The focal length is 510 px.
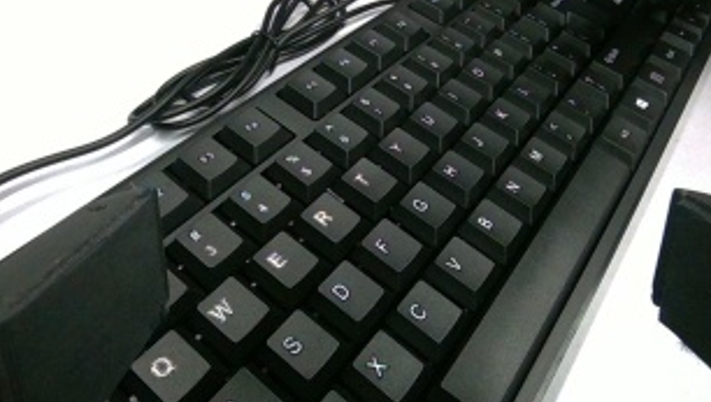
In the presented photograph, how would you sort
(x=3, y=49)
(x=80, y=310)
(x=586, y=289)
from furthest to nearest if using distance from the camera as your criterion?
(x=3, y=49) > (x=586, y=289) > (x=80, y=310)

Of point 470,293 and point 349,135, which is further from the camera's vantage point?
point 349,135

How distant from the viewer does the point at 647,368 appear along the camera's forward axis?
0.151 m

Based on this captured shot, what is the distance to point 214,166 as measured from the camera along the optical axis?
0.153 meters

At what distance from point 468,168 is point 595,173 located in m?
0.048

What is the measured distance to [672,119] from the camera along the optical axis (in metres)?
0.205

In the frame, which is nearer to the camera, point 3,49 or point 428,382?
point 428,382

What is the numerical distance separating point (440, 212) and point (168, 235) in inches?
3.11

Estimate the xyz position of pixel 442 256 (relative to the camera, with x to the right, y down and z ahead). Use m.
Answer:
(0.025, 0.016, 0.146)

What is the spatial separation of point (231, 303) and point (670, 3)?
274 millimetres

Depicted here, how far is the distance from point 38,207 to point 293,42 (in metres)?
0.118

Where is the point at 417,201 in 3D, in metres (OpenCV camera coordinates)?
(0.019, 0.000, 0.156)

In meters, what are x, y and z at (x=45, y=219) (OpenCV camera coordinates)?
(-0.098, 0.006, 0.160)

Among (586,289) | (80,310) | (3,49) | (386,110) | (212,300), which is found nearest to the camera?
(80,310)

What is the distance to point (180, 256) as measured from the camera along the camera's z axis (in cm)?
13.8

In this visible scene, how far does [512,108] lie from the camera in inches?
7.42

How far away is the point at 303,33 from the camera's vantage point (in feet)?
0.731

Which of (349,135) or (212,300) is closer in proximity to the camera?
(212,300)

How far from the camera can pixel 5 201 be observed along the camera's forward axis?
163 mm

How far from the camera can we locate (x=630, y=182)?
0.591 feet

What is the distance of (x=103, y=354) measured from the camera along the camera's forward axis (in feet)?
0.242

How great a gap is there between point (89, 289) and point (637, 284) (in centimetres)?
16.5
